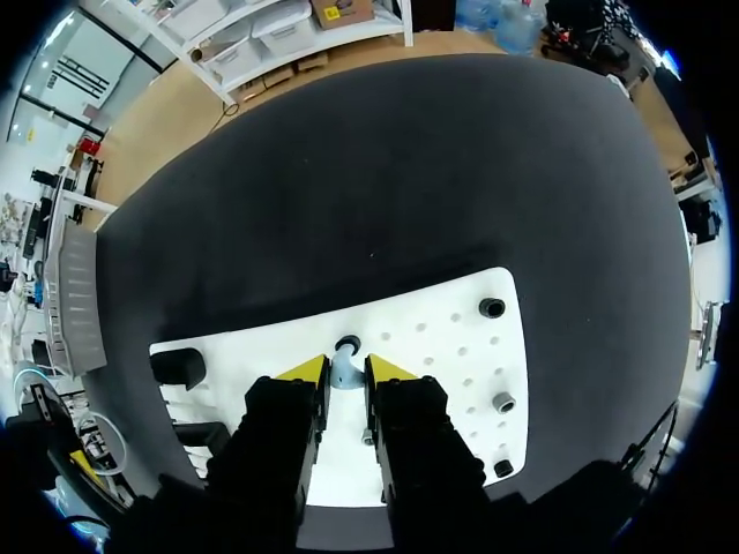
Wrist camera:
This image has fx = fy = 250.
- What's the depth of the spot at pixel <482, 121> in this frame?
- ~5.3 inches
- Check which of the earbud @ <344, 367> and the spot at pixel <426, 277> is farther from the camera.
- the spot at pixel <426, 277>
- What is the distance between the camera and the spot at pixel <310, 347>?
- ~5.4 inches
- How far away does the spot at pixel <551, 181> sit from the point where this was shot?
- ~4.8 inches
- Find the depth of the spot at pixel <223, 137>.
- ~6.9 inches
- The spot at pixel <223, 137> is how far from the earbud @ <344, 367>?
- ~8.4 inches
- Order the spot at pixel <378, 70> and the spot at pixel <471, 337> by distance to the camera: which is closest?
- the spot at pixel <471, 337>
